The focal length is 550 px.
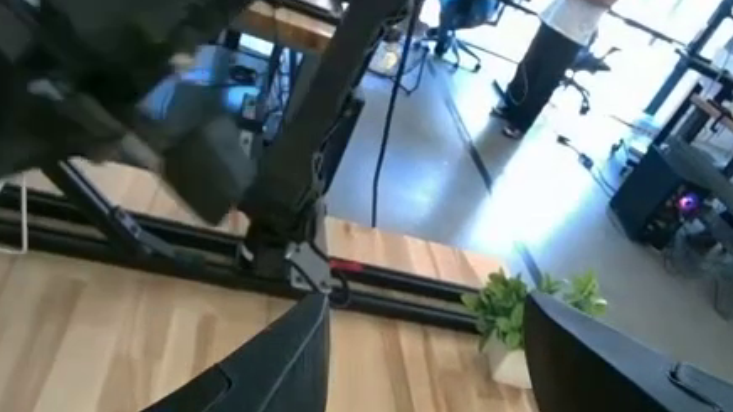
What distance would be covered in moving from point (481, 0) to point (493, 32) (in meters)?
0.483

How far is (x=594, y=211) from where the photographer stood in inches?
139.85

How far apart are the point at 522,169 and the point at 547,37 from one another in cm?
95.3

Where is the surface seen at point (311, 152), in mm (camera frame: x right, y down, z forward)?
(-55, -54, 560)

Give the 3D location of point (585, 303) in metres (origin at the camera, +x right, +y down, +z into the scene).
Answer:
(0.249, 0.110, 0.605)

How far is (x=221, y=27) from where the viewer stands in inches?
10.70

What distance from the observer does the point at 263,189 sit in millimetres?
565

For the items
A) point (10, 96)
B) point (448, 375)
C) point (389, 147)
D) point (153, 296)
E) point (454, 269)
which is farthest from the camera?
point (389, 147)

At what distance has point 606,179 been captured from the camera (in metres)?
4.004

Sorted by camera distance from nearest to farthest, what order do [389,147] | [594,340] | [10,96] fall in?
[594,340] < [10,96] < [389,147]

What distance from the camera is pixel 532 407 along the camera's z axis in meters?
0.648

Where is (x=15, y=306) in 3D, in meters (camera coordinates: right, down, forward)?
(-0.322, 0.093, 0.509)

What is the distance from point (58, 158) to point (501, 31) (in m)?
4.843

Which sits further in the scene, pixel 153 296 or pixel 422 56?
pixel 422 56

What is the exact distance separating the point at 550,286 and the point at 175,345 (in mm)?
417

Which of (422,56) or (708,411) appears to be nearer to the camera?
(708,411)

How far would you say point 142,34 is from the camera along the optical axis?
234mm

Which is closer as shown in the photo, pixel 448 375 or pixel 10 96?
pixel 10 96

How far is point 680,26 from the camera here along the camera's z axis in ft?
14.889

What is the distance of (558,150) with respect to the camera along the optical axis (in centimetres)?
424.5

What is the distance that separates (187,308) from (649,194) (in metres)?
3.407

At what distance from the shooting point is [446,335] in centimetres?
69.8

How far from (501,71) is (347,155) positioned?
2.588 metres
